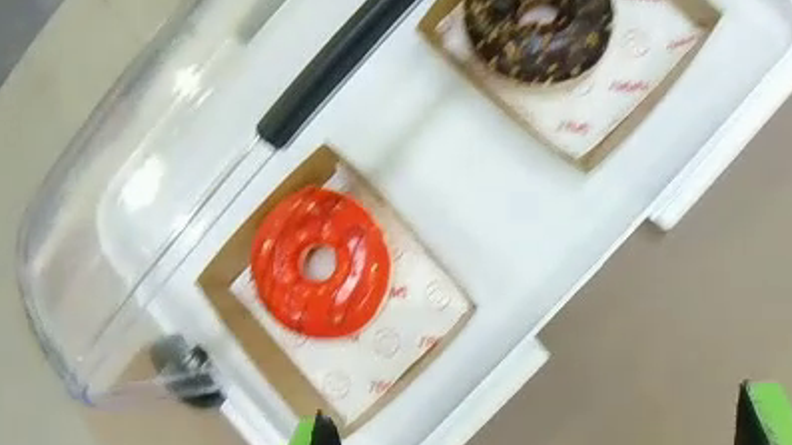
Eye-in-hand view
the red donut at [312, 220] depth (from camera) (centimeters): 44
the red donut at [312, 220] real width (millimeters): 92
